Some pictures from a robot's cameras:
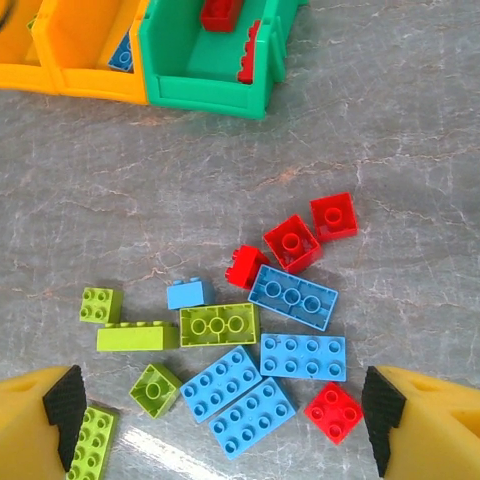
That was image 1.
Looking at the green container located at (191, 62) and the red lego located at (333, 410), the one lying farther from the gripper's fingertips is the green container.
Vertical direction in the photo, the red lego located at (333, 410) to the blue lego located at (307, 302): up.
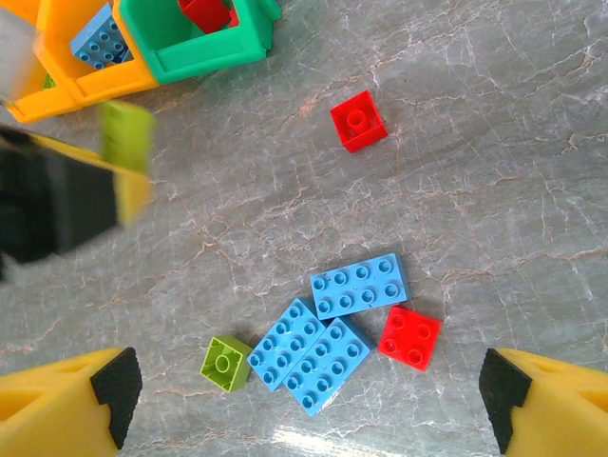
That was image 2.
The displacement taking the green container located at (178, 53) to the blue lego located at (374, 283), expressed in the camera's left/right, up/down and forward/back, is 6.3 in right, 7.6 in down and 3.3 in back.
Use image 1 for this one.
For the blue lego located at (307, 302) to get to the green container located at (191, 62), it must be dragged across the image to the left.
